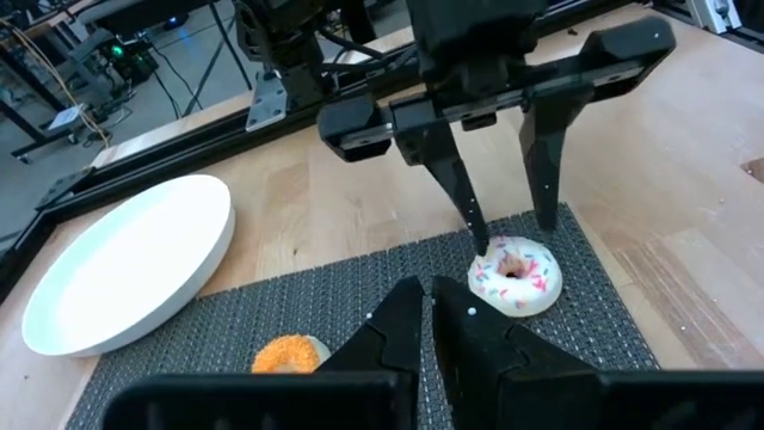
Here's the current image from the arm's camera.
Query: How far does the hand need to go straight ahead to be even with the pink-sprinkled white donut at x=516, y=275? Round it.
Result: 10 centimeters
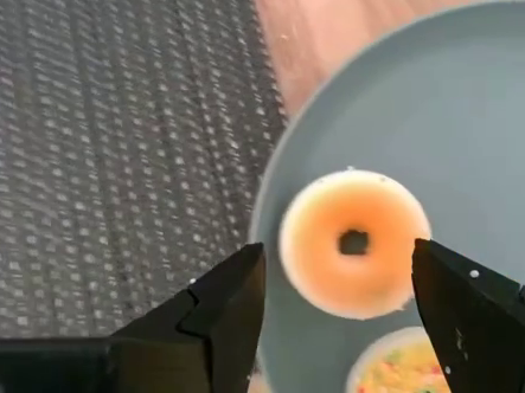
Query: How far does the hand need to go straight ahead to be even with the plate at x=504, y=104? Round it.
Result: 6 centimeters
